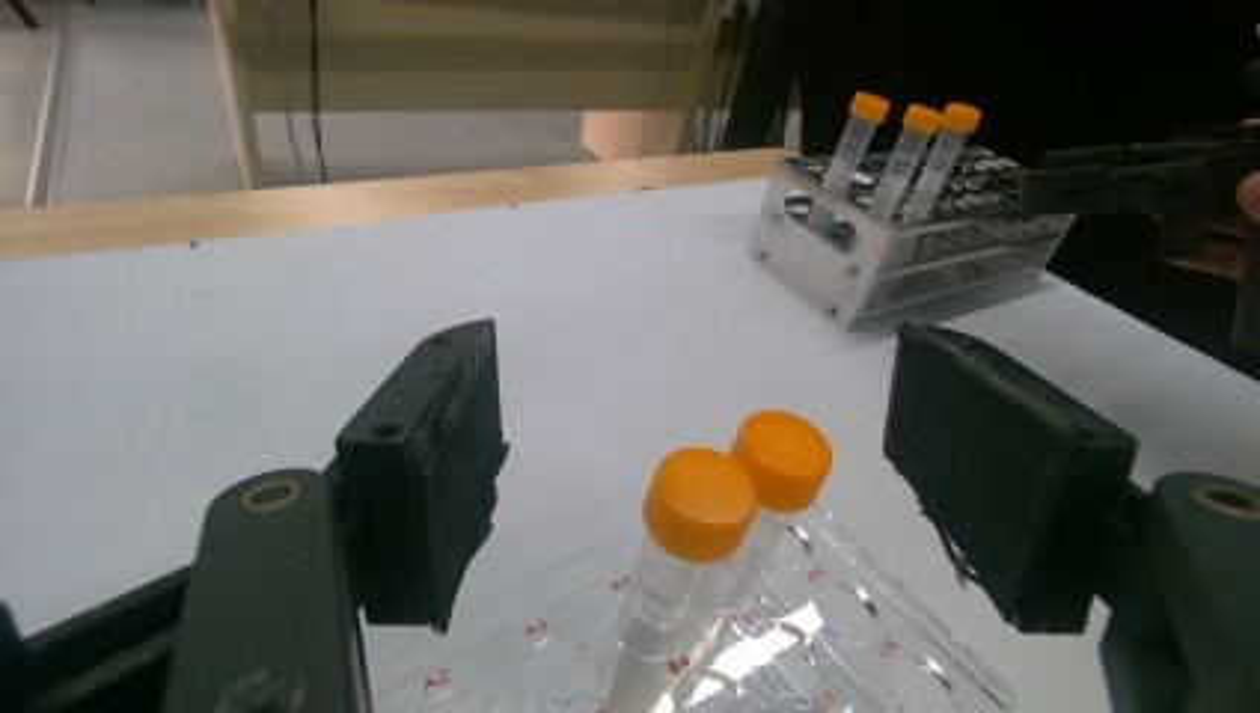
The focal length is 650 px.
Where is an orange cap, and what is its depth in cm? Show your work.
Location: (702, 494)
Opposite edges: (674, 554), (723, 456)
Size in the image = √((723 - 674)² + (554 - 456)²) = 110 px
Actual size ≈ 2.1 cm
Distance from the camera = focal length · actual size / size in the image = 650 · 2.1 / 110 = 12.4 cm
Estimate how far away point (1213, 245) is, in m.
0.32
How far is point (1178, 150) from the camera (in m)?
0.35
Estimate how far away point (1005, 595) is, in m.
0.08
